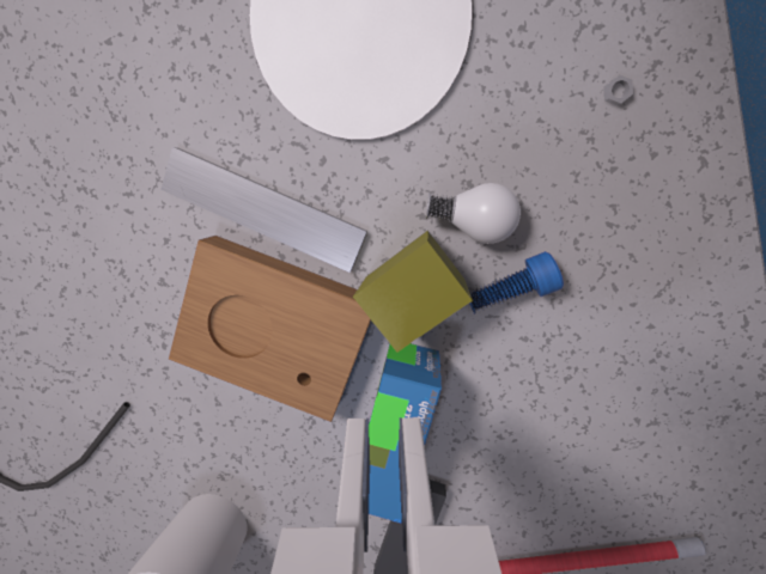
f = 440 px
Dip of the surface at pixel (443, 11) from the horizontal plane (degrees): 0
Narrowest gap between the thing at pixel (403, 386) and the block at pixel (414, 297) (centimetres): 1
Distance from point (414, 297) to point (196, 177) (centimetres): 12
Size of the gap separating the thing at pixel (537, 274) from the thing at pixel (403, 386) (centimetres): 3
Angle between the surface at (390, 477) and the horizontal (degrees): 0
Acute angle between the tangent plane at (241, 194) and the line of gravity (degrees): 90
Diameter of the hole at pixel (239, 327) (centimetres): 3
